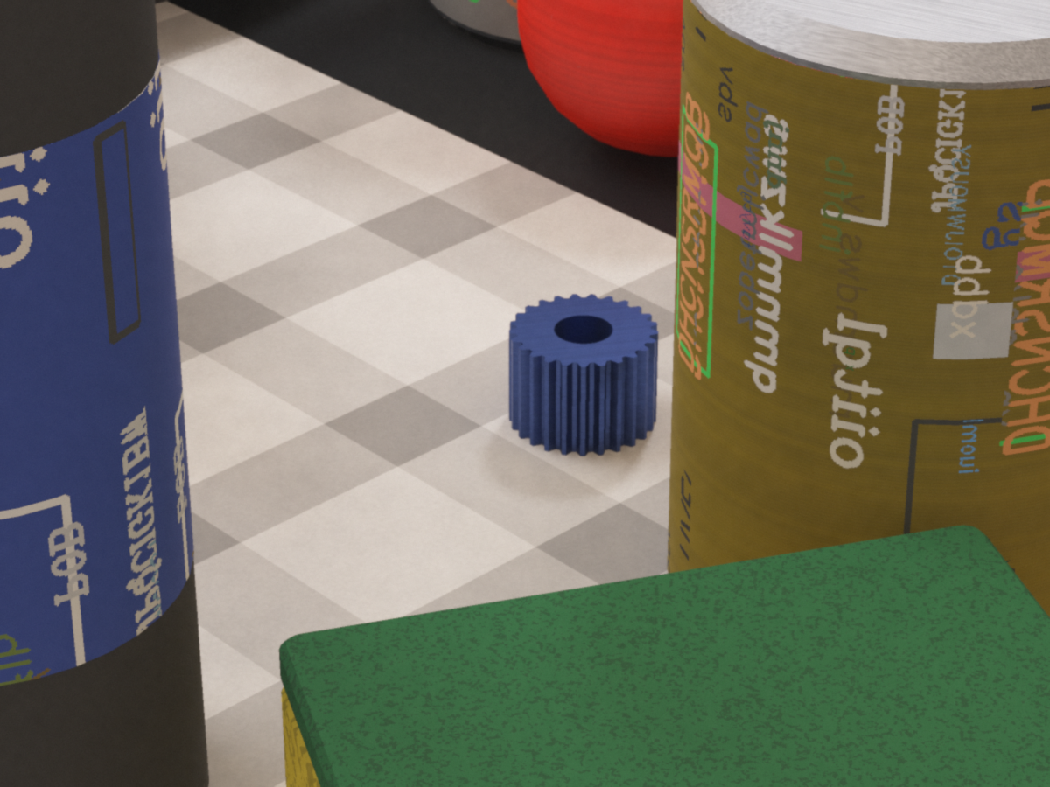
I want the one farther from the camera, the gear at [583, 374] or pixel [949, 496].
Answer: gear at [583, 374]
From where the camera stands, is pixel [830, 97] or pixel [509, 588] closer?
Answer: pixel [830, 97]
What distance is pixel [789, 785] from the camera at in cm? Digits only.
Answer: 36.4
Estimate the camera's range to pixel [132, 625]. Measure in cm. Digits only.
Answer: 39.2
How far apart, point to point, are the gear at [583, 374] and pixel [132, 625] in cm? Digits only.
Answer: 12.9
